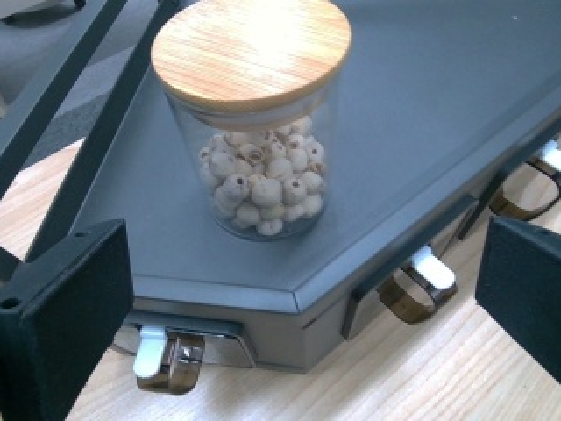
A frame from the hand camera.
> Which is the far one, the seed jar near 260,132 or the tray near 433,113?
tray
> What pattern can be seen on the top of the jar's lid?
The lid has a streaky wood grain pattern.
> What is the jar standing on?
A flat, dark grey surface
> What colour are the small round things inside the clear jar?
They are a pale cream colour.
